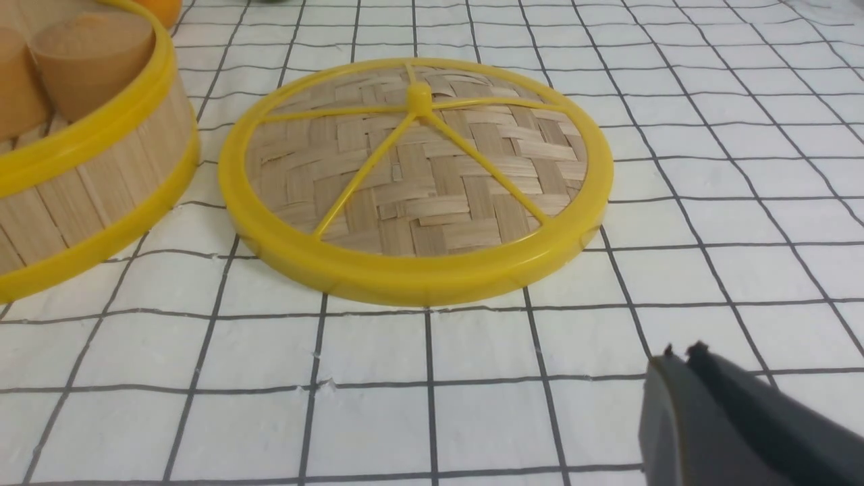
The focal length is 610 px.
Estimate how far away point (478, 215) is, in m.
0.302
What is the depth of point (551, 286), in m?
0.300
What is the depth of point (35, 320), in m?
0.280
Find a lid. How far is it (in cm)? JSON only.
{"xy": [439, 183], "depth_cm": 31.1}
